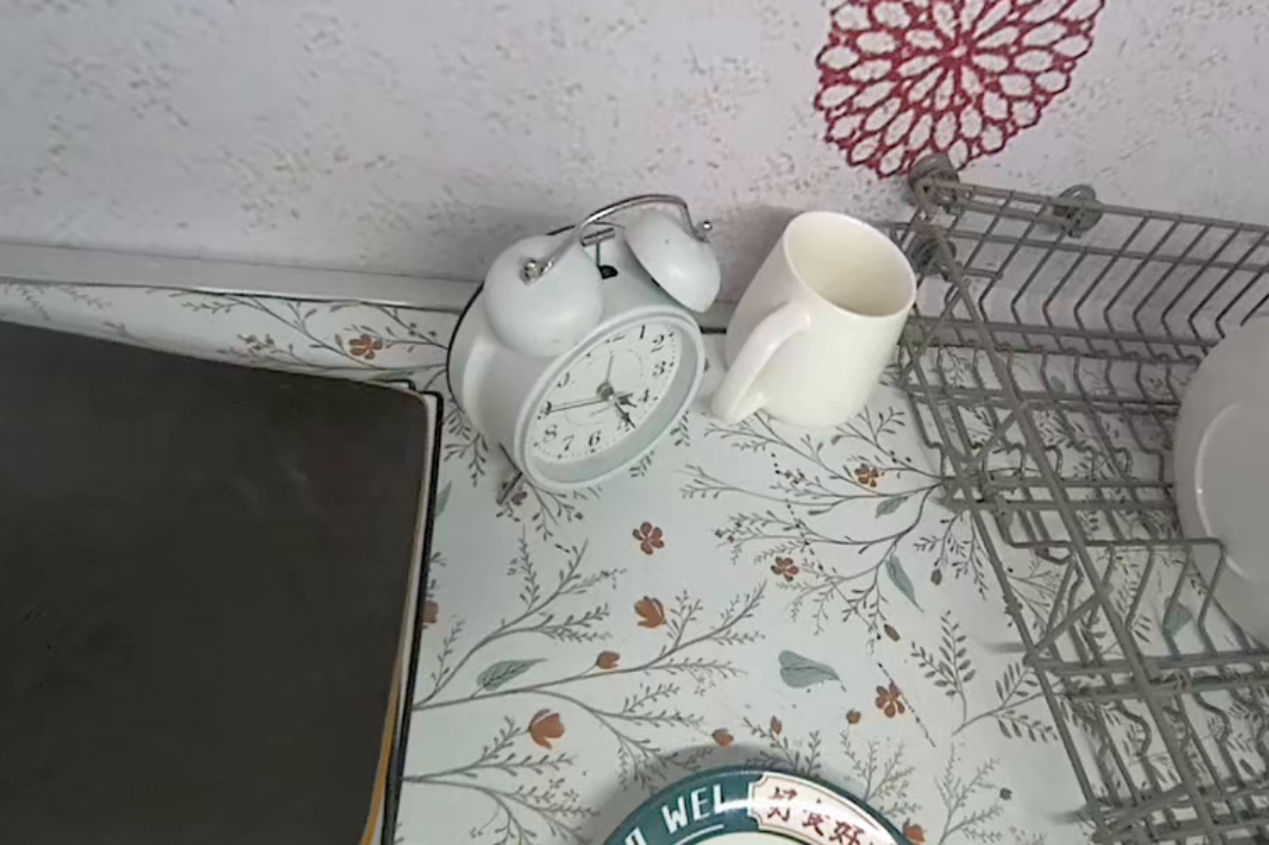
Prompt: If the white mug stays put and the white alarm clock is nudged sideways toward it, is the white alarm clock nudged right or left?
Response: right

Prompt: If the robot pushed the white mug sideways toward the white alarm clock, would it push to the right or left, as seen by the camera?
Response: left

